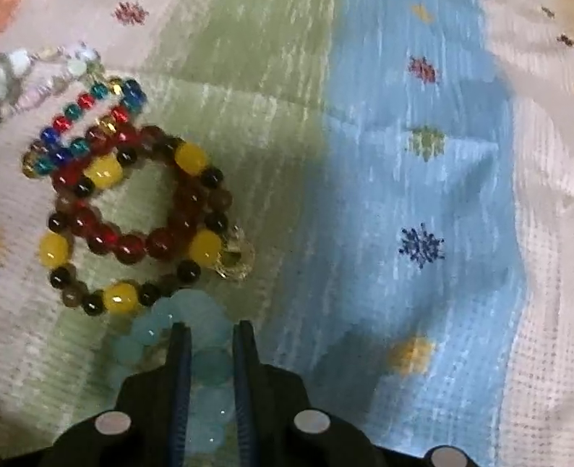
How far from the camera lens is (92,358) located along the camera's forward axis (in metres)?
0.159

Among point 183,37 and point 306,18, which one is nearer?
point 183,37

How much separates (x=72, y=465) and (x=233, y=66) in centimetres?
22.4

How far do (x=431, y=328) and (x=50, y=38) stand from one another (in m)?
0.273

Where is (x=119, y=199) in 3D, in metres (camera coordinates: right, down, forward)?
(-0.076, -0.016, 0.192)

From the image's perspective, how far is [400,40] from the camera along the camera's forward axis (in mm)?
266

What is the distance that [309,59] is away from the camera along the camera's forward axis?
0.818 feet

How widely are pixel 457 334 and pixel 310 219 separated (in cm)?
8.4

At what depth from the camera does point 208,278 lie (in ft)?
0.599

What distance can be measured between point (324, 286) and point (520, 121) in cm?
16.8

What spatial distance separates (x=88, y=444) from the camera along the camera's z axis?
0.066 m

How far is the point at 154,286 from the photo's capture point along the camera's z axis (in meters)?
0.174

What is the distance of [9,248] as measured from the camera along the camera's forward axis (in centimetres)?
17.1

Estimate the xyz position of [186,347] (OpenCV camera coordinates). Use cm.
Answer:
(-2.5, 2.9, 10.7)

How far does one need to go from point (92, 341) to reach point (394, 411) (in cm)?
12.3

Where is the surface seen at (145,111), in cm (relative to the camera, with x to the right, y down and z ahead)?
(-7.2, -6.4, 21.6)

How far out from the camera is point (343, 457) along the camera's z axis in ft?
0.228

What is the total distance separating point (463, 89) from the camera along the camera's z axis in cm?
25.2

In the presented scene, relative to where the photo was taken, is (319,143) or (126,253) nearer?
(126,253)

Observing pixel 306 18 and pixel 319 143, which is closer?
pixel 319 143

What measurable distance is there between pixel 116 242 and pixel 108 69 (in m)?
0.116

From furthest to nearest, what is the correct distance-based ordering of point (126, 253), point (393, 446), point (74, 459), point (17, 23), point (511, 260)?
point (17, 23), point (511, 260), point (126, 253), point (393, 446), point (74, 459)

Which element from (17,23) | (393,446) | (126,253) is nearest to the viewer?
(393,446)
